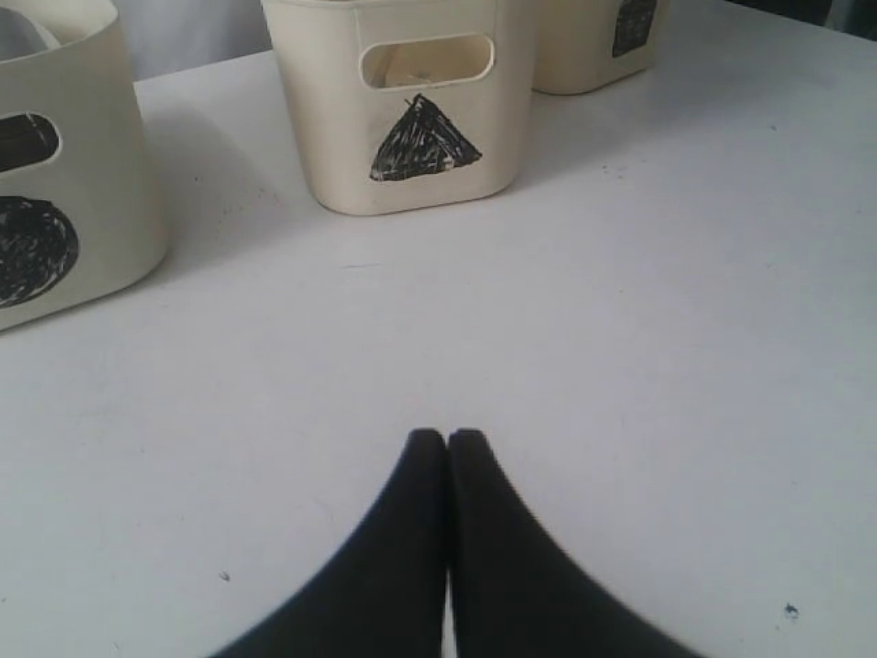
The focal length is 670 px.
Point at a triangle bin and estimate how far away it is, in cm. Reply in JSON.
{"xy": [404, 104], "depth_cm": 41.1}
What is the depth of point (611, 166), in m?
0.52
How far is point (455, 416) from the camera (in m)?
0.32
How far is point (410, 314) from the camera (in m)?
0.38
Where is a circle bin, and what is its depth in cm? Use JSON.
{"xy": [54, 204], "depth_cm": 34.8}
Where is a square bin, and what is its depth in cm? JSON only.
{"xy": [598, 41], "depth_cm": 58.9}
